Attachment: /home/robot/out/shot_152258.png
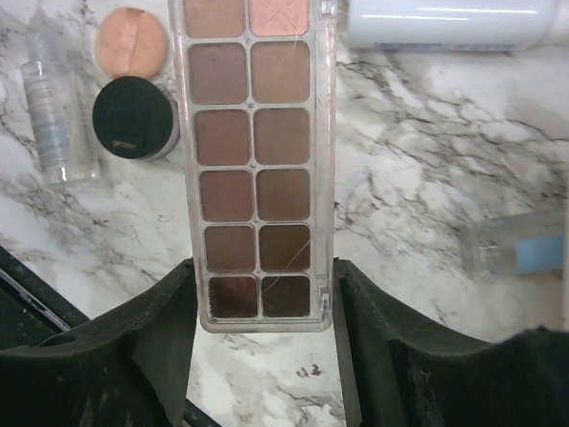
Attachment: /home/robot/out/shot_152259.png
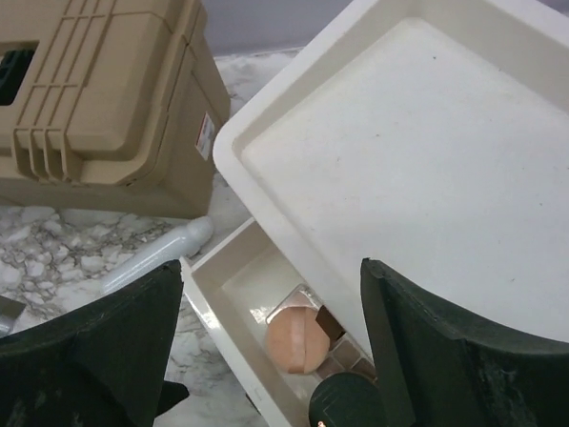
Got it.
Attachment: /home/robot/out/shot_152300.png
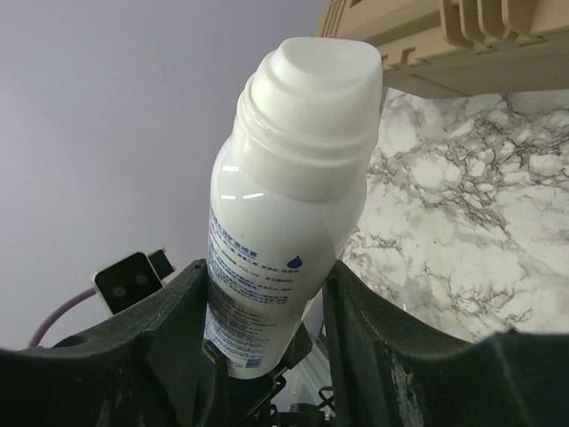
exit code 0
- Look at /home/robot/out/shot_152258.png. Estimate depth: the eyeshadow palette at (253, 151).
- 12.3 cm
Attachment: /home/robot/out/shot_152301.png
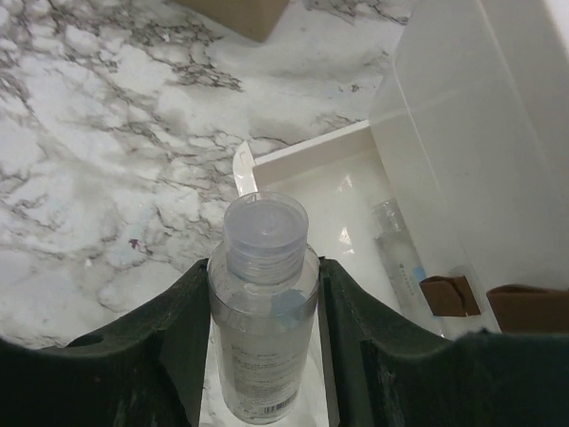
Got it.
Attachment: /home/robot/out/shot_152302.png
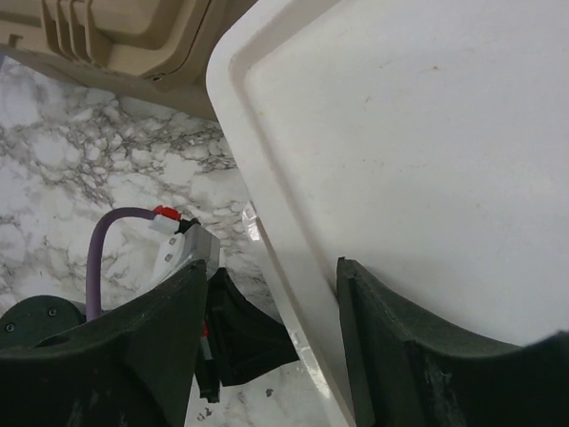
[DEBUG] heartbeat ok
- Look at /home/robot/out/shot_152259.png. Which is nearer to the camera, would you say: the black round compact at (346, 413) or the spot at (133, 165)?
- the black round compact at (346, 413)
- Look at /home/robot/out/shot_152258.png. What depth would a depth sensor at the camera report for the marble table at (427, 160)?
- 28.5 cm
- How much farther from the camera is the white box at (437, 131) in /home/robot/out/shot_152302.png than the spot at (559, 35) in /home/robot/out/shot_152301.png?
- 6.2 cm
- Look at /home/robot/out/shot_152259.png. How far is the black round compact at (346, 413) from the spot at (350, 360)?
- 5.1 cm
